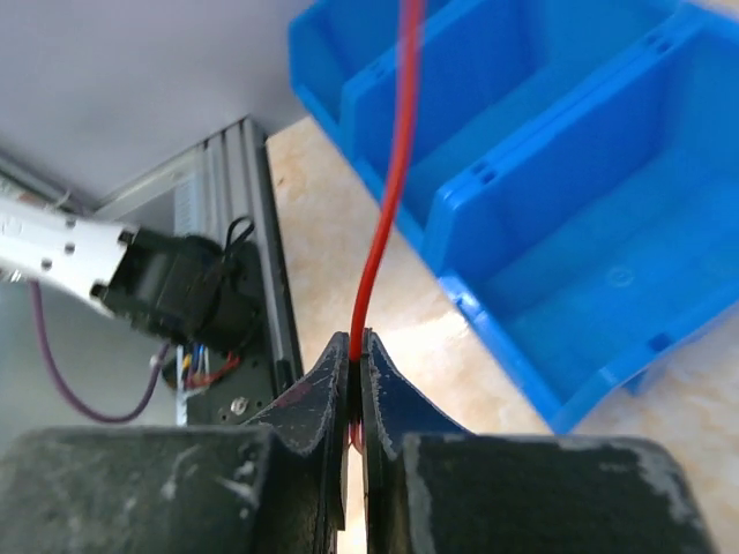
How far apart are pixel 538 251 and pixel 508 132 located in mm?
134

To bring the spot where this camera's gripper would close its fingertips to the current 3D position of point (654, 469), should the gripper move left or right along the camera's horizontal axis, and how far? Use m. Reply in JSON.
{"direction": "right", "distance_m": 0.024}

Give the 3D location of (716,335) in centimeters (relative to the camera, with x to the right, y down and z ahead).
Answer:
(23.6, 3.7, 30.3)

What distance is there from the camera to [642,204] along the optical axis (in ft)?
1.167

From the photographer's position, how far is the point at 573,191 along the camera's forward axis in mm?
344

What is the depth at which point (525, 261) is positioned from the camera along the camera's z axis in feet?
1.231

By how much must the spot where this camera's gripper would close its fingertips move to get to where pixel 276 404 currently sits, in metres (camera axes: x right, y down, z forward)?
(-0.014, 0.004, -0.061)

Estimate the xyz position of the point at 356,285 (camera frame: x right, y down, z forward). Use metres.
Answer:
(-0.013, 0.005, 0.447)

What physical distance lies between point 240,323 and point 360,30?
1.120 ft

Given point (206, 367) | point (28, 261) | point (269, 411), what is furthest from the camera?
point (206, 367)

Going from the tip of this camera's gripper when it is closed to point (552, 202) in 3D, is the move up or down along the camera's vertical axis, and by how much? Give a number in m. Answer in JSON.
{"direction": "up", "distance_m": 0.079}

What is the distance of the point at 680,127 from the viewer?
335mm

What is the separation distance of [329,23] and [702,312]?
43.7cm

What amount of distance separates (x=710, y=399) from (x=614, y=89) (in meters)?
0.210

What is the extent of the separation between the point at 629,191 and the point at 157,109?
551mm

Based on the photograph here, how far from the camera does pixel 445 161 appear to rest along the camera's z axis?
45.1 centimetres

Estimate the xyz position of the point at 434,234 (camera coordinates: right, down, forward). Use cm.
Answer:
(4.7, -3.3, 32.6)

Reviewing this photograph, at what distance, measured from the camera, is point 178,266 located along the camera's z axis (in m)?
0.351

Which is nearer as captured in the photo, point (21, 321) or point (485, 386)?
point (485, 386)

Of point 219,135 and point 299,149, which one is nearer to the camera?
point 299,149

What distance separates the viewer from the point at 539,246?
1.230ft

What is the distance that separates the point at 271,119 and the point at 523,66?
0.344 metres

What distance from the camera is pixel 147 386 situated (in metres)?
0.498

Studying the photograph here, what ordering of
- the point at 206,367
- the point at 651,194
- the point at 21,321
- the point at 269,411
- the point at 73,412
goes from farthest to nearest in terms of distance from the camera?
the point at 21,321
the point at 73,412
the point at 206,367
the point at 651,194
the point at 269,411

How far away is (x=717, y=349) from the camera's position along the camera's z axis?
300mm

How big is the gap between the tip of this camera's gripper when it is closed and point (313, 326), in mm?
297

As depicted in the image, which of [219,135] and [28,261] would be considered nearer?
[28,261]
